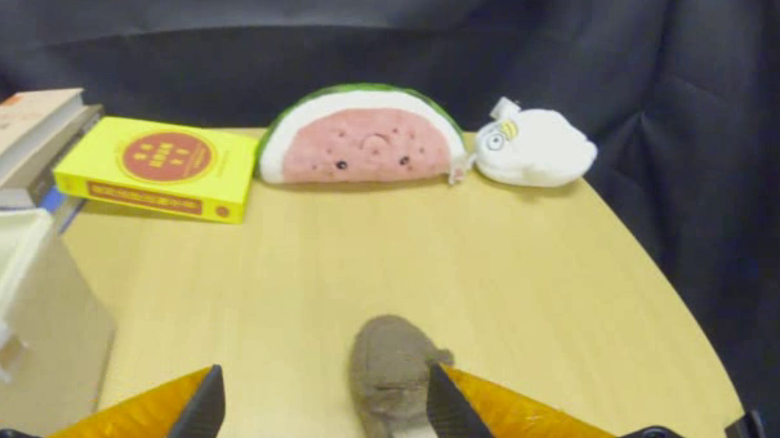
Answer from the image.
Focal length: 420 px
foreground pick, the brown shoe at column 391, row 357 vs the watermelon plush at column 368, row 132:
the brown shoe
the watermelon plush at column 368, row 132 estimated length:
29 cm
